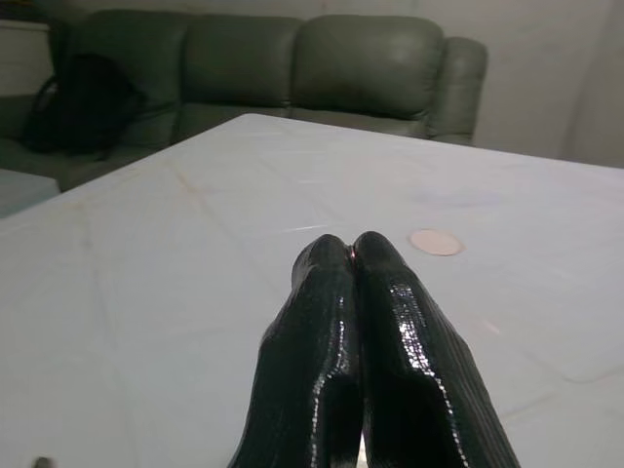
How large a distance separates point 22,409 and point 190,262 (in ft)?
0.471

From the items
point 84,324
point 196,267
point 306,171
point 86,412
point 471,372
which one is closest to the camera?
point 471,372

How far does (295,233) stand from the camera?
0.370m

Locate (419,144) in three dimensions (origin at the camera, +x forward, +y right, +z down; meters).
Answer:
(0.845, 0.233, -0.178)

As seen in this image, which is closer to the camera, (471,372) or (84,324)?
(471,372)

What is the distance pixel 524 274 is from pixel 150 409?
0.298 m

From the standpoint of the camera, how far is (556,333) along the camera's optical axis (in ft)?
0.881

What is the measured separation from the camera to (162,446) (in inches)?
7.03

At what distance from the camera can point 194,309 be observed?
0.867 feet

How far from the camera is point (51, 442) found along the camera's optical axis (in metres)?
0.177

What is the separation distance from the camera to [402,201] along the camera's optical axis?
1.502 feet

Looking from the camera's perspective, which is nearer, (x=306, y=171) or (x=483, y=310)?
(x=483, y=310)

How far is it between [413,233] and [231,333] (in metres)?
0.213

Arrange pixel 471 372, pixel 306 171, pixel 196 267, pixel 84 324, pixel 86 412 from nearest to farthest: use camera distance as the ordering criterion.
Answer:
pixel 471 372 < pixel 86 412 < pixel 84 324 < pixel 196 267 < pixel 306 171

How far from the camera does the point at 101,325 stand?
246 millimetres

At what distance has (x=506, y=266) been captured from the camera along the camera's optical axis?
0.342 metres

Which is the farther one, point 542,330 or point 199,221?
point 199,221

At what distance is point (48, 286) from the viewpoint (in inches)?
10.87

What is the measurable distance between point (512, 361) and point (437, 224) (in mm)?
186

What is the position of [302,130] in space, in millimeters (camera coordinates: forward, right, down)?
(848, -16, -210)

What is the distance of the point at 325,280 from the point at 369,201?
38.5 centimetres

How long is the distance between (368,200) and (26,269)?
0.323 metres

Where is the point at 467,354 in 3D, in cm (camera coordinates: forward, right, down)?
(6.6, 2.6, 2.1)
